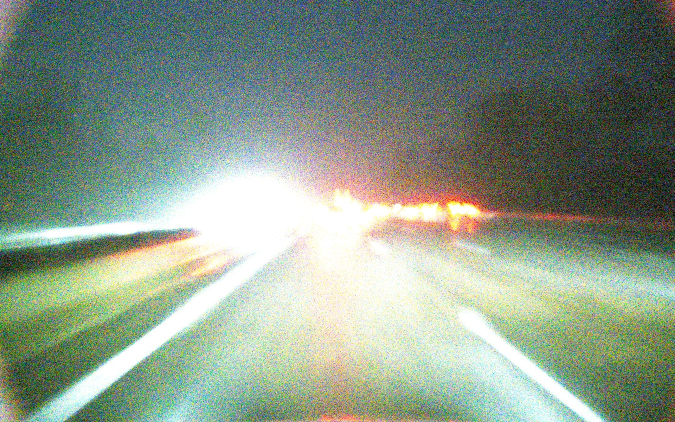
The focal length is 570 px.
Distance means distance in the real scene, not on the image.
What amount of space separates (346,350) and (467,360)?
4.22 feet

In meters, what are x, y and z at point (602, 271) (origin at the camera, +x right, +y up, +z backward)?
(6.28, -1.48, -13.73)

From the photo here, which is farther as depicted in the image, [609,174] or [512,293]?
[609,174]

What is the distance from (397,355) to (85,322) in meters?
4.03

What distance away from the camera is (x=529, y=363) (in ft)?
18.8

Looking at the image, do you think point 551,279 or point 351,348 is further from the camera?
point 551,279

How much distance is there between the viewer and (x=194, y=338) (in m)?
6.68

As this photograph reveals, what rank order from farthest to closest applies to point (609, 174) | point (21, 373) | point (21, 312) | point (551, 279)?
point (609, 174), point (551, 279), point (21, 312), point (21, 373)

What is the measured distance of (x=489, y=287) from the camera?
11.1 meters

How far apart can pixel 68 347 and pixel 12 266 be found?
125cm

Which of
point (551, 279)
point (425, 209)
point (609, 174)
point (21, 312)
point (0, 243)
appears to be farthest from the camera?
point (425, 209)

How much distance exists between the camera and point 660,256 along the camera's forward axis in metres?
18.2

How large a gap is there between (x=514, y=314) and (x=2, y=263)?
6915 millimetres

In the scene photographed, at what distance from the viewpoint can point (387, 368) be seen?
5.44m

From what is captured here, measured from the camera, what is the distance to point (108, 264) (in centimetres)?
854

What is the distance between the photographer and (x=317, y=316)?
7982mm

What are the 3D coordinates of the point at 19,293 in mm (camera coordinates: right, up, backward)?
(-3445, -874, -6038)

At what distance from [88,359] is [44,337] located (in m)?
0.82

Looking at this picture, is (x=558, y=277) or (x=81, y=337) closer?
(x=81, y=337)

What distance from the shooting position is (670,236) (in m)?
30.1

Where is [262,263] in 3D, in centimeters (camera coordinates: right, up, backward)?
(-225, -149, -1579)

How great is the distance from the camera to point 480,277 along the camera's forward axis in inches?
497

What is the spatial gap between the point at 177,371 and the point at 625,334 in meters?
5.31
